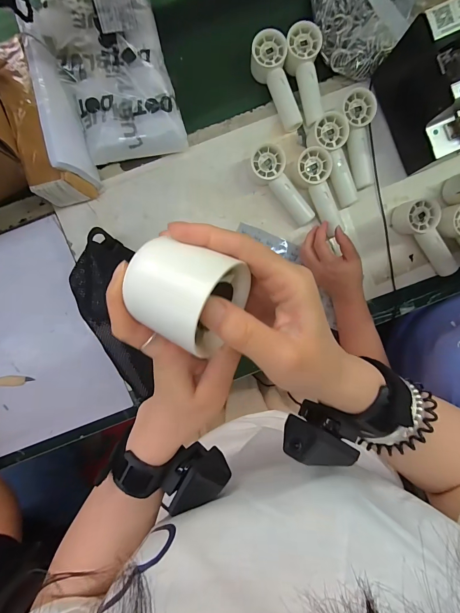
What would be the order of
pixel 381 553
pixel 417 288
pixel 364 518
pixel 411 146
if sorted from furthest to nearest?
1. pixel 417 288
2. pixel 411 146
3. pixel 364 518
4. pixel 381 553

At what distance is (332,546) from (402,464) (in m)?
0.12

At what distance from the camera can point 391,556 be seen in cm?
17.7

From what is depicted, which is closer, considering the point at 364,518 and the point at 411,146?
the point at 364,518

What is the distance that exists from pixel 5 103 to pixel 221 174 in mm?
357

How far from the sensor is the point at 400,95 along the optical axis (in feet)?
1.71

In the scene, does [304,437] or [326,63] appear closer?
[304,437]

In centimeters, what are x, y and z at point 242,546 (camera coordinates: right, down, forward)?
(0.8, 16.0, 20.5)

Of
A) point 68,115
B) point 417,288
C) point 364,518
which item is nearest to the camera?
point 364,518

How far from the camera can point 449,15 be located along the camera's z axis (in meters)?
0.40

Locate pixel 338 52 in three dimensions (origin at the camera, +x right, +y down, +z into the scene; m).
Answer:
(0.182, -0.425, 0.516)

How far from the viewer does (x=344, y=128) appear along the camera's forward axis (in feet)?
1.66

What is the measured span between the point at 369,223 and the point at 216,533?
1.756 feet

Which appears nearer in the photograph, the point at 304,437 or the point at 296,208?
the point at 304,437

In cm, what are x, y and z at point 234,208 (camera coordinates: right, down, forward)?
(0.9, -17.7, 55.7)

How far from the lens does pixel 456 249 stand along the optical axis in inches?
21.87

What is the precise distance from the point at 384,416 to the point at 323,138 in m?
0.47

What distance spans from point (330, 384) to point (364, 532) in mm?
97

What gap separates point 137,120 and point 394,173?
0.45 metres

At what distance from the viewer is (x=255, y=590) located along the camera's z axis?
0.18 metres

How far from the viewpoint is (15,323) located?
1.896ft

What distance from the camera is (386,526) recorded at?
0.638ft

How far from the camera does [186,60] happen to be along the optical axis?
0.56 metres
